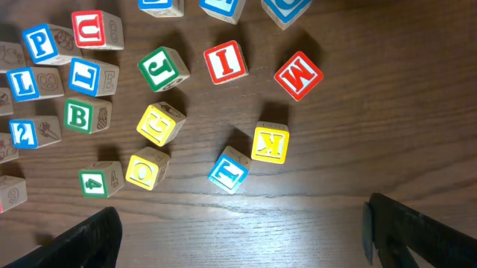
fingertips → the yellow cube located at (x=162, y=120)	15 centimetres.
